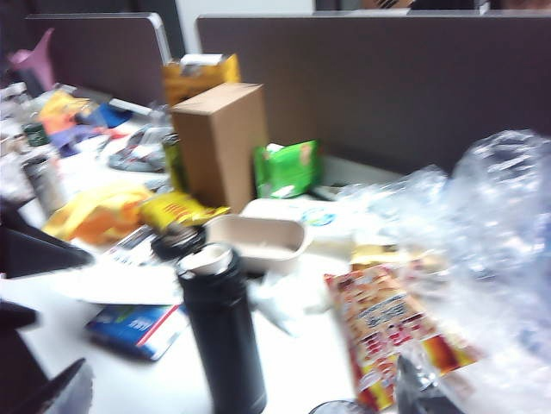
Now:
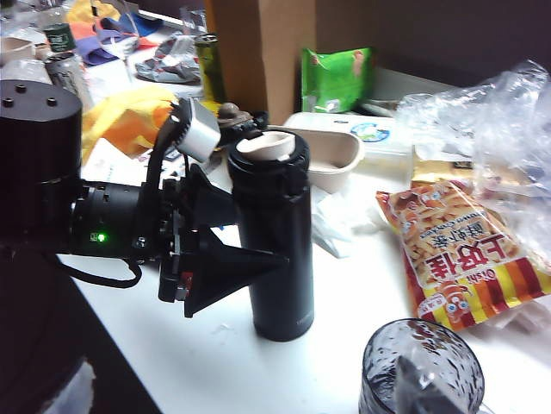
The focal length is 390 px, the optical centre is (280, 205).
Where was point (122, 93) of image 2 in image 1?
[94, 189]
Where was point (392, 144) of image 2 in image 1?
[336, 227]
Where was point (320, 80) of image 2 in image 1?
[273, 171]
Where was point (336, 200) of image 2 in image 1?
[289, 282]
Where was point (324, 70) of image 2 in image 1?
[275, 162]
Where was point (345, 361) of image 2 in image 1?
out of view
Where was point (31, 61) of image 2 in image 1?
[8, 159]
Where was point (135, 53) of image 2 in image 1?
[107, 143]
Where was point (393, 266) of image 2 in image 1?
[340, 342]
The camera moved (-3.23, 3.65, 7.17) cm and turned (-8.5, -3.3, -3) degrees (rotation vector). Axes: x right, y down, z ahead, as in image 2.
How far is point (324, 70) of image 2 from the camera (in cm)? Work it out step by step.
Same point in image 1: (275, 162)
Lens distortion: small
Without the rotation = (275, 162) rotated by (8.5, 3.3, 3) degrees = (302, 102)
Parallax in y = 102 - 70 = 32 px
Pixels from centre = 102 - 205 = -103 px
Depth = (focal length · move down - pixels from centre · move ahead) / parallax = (390 · 3.65 - (-103) · 7.17) / 32 = (1423.5 - (-738.51)) / 32 = 2162.01 / 32 = 67.6 cm
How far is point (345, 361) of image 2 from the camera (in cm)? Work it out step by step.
Same point in image 1: out of view, so can't triangulate
Estimated depth ≈ 36.9 cm
